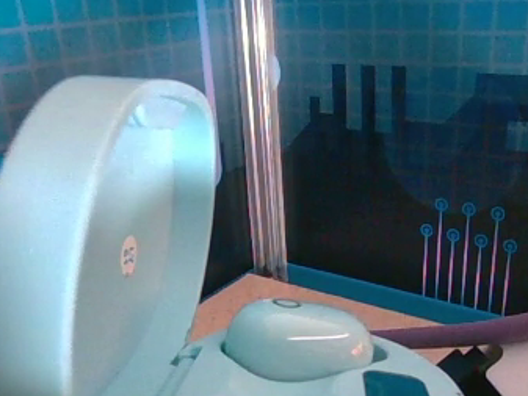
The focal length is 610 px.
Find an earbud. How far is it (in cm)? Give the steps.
Location: (289, 342)
Edges: (224, 340), (372, 340)
Apparent span = 372 - 224 = 148 px
Physical span ≈ 2.0 cm
Distance = focal length · physical span / apparent span = 610 · 2.0 / 148 = 8.2 cm
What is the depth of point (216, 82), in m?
0.809
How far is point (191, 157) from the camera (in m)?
0.090
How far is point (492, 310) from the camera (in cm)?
78.4
